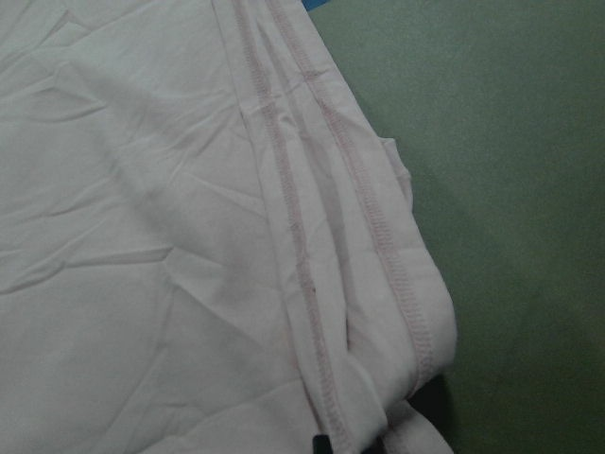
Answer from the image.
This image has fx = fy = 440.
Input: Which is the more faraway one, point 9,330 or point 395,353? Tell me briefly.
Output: Point 9,330 is deeper.
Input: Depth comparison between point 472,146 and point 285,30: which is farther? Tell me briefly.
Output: Point 285,30 is the more distant one.
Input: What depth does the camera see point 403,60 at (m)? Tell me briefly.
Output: It's 0.24m away.
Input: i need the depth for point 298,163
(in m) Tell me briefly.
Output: That's 0.22m.
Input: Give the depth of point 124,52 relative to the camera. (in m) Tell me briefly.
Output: It's about 0.30m away.
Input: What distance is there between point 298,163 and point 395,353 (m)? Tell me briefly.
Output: About 0.10m apart.
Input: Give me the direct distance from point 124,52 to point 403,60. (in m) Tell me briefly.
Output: The distance is about 0.19m.
